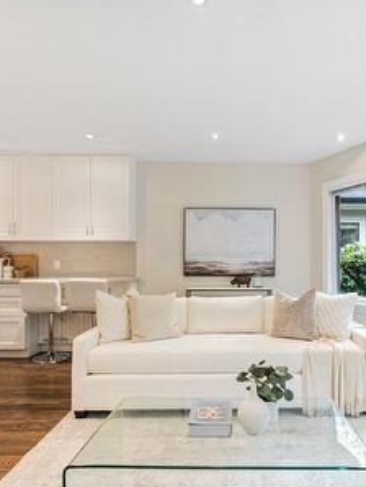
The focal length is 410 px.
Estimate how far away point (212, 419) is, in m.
1.945
